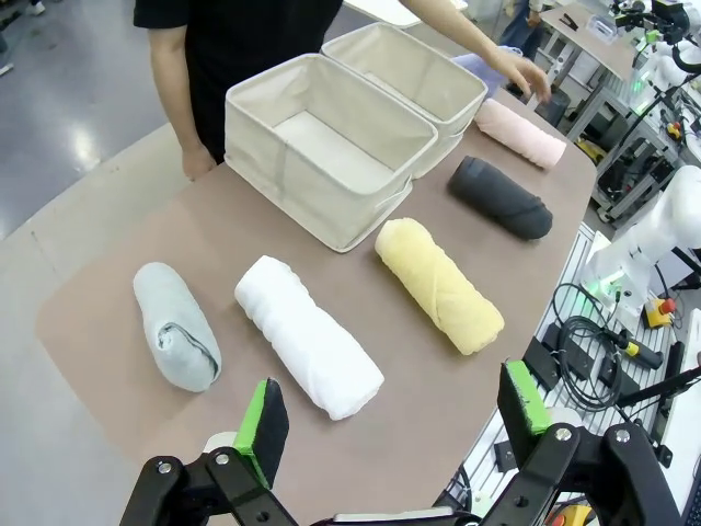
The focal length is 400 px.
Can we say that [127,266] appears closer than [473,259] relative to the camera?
Yes

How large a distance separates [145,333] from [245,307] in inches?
5.43

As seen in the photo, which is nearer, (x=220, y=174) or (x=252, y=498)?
(x=252, y=498)

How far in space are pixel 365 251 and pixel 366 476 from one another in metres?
0.368

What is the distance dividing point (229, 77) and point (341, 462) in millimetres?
669

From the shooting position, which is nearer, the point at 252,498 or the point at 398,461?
the point at 252,498

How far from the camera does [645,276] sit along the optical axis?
828 mm

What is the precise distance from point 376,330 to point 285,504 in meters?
0.296

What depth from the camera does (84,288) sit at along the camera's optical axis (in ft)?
1.535

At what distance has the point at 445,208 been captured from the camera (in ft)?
2.605

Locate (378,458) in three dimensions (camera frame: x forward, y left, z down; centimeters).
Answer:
(51.2, -5.1, 26.0)

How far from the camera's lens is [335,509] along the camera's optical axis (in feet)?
1.487

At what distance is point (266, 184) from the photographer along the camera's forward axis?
626 mm

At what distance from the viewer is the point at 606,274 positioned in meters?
0.887

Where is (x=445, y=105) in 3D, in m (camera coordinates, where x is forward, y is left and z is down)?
(0.790, -0.224, -0.358)

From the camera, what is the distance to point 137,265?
516mm

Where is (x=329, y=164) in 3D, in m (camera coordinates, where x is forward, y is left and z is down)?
(0.692, 0.022, -0.190)

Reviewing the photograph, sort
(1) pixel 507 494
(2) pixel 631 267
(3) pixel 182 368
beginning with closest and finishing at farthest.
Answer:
(1) pixel 507 494 → (3) pixel 182 368 → (2) pixel 631 267

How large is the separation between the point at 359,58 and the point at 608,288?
852mm

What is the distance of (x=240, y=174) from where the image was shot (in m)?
0.662

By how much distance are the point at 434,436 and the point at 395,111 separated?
1.747 ft

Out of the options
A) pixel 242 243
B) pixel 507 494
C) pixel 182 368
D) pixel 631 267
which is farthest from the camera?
pixel 631 267

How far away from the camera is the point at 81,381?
0.408 metres
